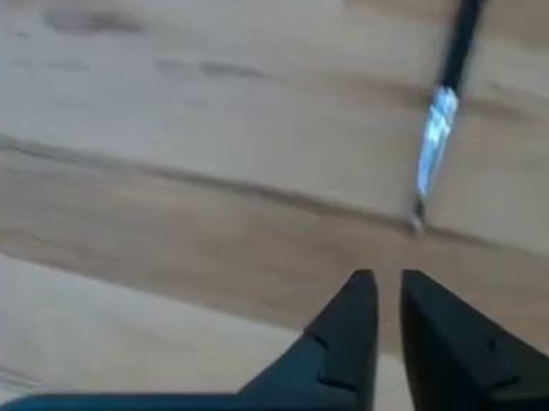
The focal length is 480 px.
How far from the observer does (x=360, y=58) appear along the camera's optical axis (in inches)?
5.25

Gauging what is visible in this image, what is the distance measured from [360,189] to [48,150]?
10.0cm

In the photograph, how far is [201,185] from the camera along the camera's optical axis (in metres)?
0.153

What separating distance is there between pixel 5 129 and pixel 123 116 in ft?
0.133

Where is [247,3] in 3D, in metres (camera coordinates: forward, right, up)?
(0.138, -0.007, 0.057)

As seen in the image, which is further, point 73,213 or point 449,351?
point 73,213

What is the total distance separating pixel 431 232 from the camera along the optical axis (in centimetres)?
13.8

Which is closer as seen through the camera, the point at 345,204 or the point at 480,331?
the point at 480,331

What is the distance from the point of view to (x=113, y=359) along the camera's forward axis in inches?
6.85

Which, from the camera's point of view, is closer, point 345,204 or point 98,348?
point 345,204

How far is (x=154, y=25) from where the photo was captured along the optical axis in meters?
0.147

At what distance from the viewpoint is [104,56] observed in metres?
0.152

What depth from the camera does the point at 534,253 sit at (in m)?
0.131

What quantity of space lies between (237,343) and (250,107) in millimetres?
77

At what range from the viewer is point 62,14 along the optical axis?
0.153 m

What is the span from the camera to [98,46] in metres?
0.152

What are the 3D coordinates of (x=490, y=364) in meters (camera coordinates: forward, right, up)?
(0.059, 0.028, -0.021)

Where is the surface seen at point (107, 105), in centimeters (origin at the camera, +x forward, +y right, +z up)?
(15.5, -5.0, 3.1)

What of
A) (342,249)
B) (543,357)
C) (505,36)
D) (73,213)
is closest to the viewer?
(543,357)

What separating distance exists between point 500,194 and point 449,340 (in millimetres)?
79

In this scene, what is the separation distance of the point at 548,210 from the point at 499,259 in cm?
2.0

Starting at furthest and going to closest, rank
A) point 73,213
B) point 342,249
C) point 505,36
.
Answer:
point 73,213 → point 342,249 → point 505,36
